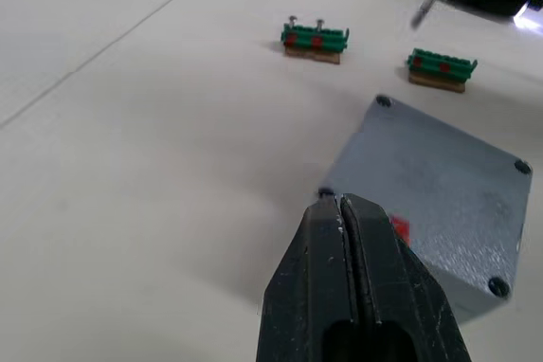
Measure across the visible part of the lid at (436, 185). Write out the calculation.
Physical size ≈ 8.4 cm
Endpoints: (366, 114), (516, 266)
Size in pixels = √((516 - 366)² + (266 - 114)²) = 214 px
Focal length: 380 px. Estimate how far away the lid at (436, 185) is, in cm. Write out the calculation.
Depth = focal length · physical size / size in pixels = 380 · 8.4 / 214 = 14.9 cm
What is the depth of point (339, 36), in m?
0.27
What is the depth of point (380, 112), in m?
0.17
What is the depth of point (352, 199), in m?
0.09
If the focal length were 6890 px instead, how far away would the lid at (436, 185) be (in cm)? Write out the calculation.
Depth = focal length · physical size / size in pixels = 6890 · 8.4 / 214 = 270.4 cm
